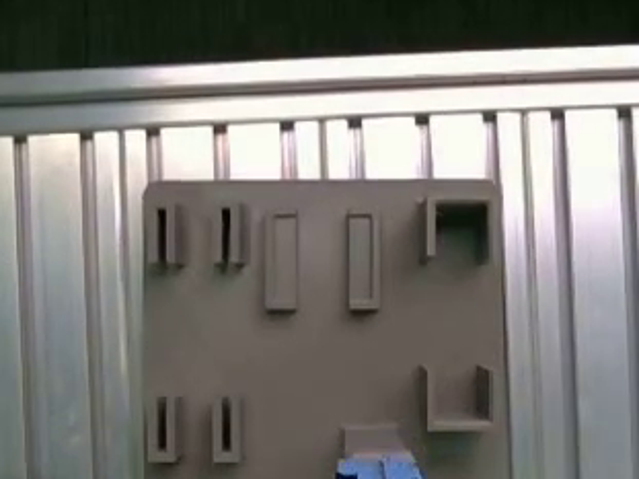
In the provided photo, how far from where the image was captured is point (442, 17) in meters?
1.330

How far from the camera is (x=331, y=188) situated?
0.473m

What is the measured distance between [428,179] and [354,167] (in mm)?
45

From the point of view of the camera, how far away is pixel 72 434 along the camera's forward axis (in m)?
0.476

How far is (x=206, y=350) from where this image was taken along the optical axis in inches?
18.34

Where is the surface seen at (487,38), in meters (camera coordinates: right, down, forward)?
(0.271, -0.321, 1.325)

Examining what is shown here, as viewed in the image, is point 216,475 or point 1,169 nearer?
point 216,475

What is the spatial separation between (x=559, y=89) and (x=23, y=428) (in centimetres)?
37.5

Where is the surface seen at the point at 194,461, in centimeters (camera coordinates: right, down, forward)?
(-7.1, 12.7, 45.7)

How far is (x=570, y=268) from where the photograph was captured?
0.475 meters

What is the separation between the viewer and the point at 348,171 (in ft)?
1.581

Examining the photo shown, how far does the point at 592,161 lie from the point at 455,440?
7.21 inches

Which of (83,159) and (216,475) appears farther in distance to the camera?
(83,159)

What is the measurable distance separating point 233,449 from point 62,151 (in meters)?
0.202

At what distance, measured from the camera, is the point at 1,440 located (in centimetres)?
47.7

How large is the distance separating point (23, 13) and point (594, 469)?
1.206 meters

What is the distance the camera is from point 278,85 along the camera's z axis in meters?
0.489

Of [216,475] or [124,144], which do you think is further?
[124,144]

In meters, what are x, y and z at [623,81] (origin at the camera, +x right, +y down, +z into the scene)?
(0.180, -0.093, 0.482)

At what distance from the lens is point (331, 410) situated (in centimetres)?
46.1

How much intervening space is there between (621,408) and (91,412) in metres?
0.313
